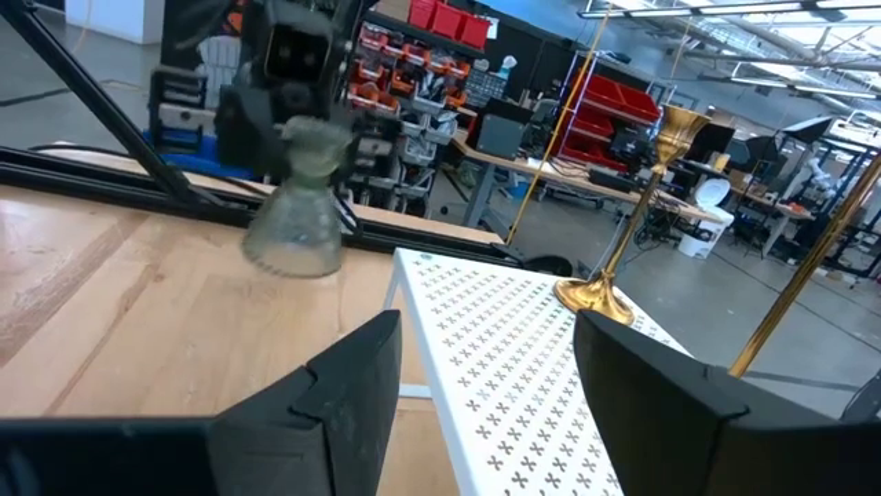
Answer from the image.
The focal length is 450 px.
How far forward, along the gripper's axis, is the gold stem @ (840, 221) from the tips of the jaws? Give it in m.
~0.102 m

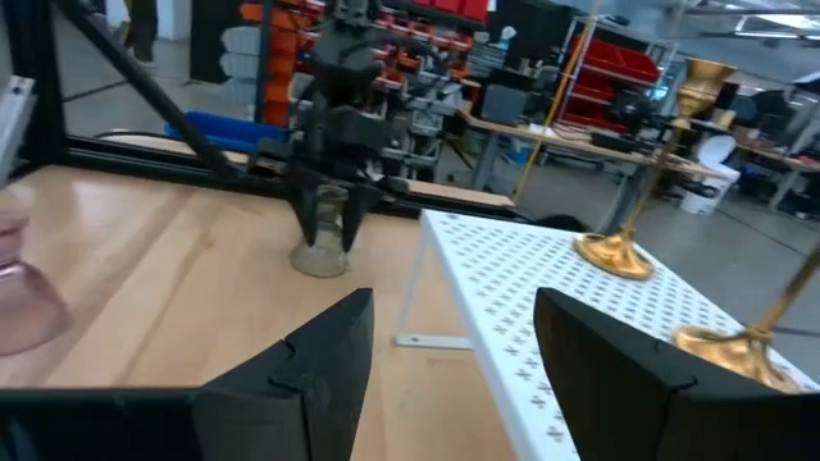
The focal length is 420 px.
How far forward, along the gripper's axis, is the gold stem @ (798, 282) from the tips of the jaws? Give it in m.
~0.099 m

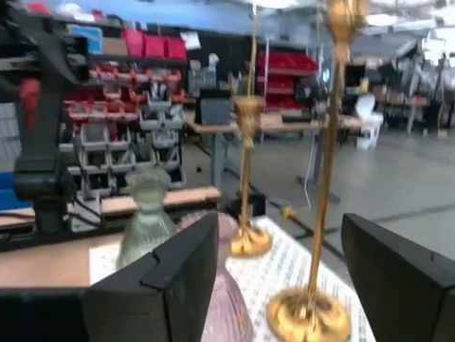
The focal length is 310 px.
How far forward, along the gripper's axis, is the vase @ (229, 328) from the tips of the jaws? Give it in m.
~0.063 m

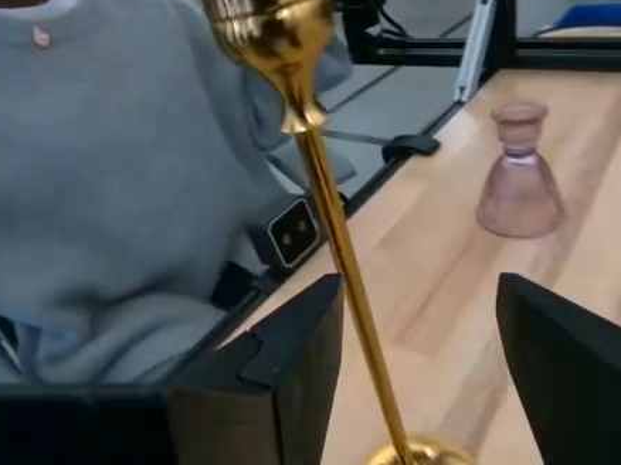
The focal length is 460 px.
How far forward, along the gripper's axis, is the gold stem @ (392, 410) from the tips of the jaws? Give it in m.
~0.038 m

